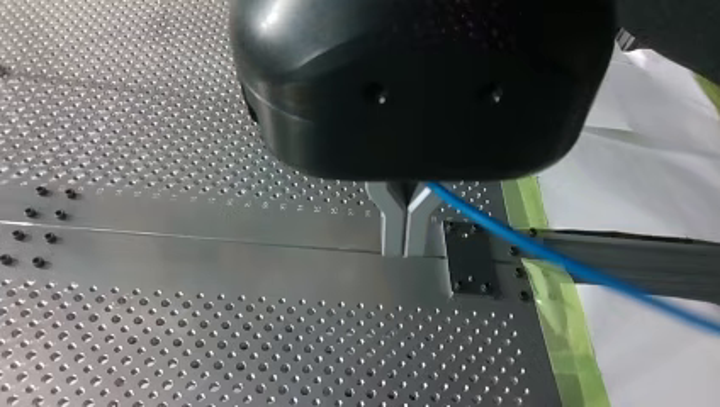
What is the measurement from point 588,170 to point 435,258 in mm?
285

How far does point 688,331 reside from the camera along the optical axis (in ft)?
1.867

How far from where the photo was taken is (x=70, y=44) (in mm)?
722

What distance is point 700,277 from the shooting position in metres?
0.626

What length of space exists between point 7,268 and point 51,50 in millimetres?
361

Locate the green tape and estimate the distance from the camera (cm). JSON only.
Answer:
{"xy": [561, 331], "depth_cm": 54.3}

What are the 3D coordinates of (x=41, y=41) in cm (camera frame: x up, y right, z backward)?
(24.8, -45.0, -71.7)

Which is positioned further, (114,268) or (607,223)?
(607,223)

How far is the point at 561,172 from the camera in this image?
70.1 centimetres

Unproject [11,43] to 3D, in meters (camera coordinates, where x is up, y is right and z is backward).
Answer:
(0.243, -0.488, -0.707)

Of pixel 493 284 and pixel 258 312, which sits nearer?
pixel 258 312

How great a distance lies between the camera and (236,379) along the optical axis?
464 millimetres

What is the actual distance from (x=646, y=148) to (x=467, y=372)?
0.484 m

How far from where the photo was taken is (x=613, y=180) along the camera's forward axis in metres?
0.707

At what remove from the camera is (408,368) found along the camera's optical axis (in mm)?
494

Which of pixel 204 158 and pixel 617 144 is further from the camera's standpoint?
pixel 617 144

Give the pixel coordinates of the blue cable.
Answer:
(552, 258)

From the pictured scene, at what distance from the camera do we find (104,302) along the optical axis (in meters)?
0.492

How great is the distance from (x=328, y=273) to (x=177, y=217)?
0.177 meters
